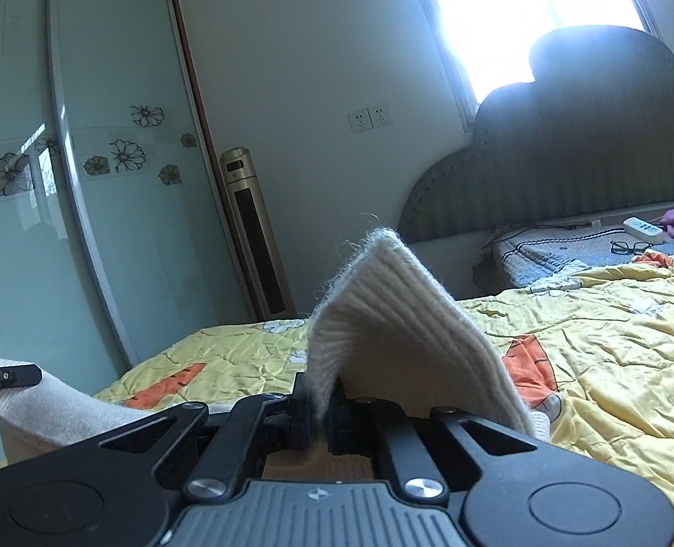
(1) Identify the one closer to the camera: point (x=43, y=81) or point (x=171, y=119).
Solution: Point (x=43, y=81).
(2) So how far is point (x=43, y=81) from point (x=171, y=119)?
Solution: 0.65 meters.
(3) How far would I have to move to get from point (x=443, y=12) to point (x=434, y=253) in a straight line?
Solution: 1.05 meters.
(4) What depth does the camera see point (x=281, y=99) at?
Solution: 1.49 meters.
